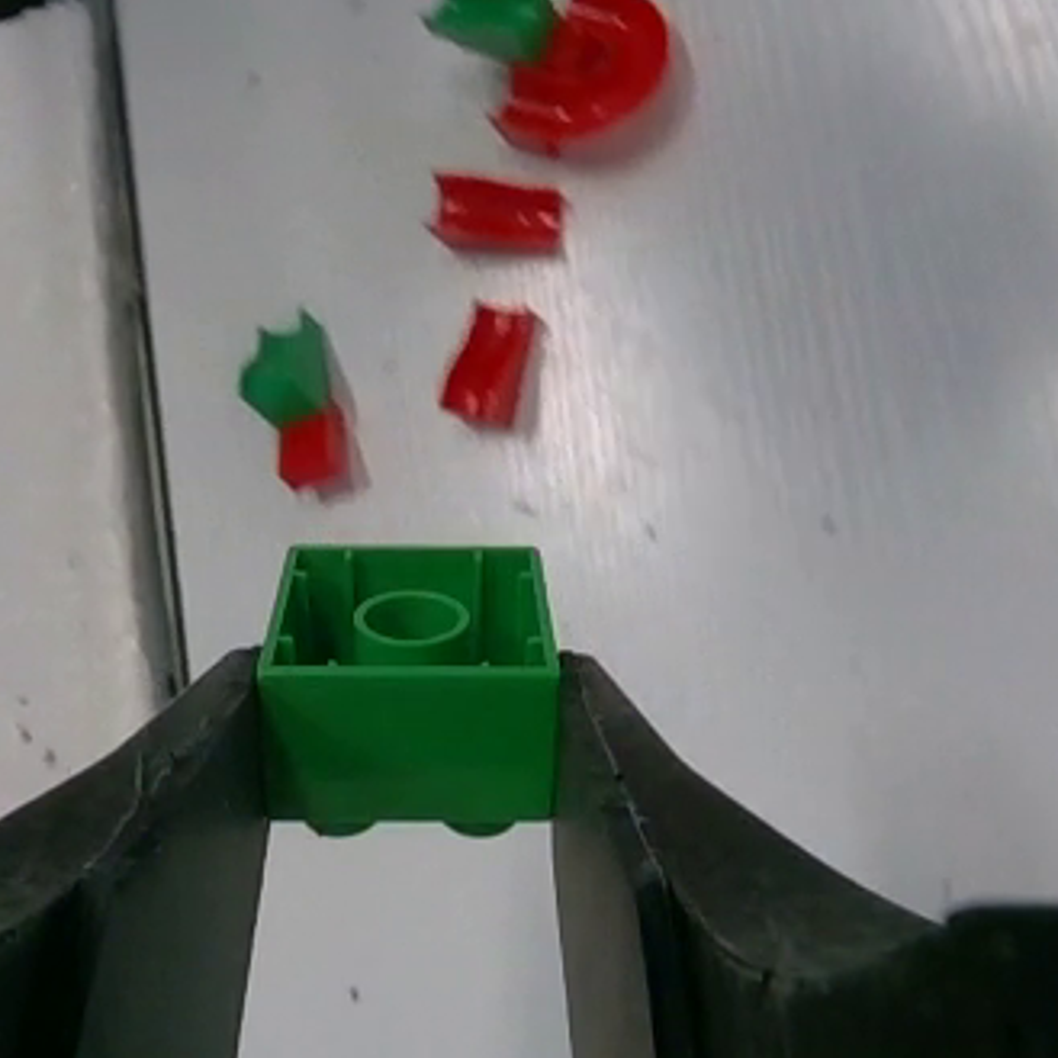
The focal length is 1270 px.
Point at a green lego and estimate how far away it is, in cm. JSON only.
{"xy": [406, 660], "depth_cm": 13.7}
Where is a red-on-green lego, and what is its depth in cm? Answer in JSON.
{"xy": [500, 14], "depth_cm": 31.8}
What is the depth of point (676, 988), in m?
0.062
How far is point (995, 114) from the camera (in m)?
0.303
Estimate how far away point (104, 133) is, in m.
0.403
